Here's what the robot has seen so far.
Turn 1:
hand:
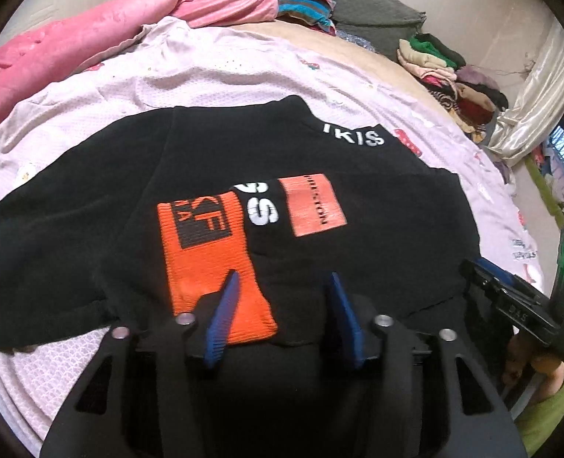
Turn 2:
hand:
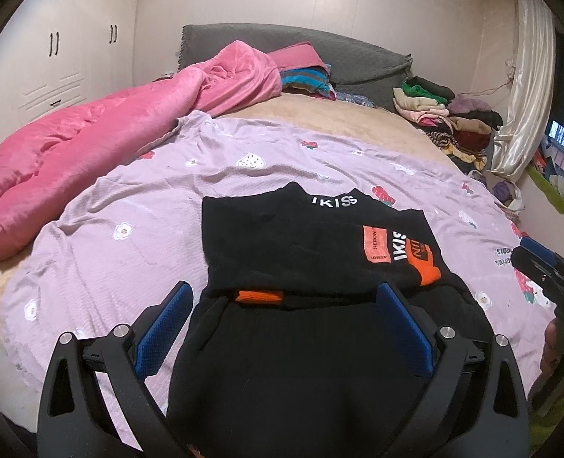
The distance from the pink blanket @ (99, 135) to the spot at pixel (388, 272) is 65.2 centimeters.
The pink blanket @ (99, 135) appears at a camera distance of 37.6 centimeters.
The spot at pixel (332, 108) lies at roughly 121.6 centimeters from the camera.
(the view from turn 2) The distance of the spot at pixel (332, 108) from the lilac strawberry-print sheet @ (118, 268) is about 135.4 centimeters.
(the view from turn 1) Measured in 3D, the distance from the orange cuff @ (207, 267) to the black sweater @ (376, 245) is 11.7 centimeters.
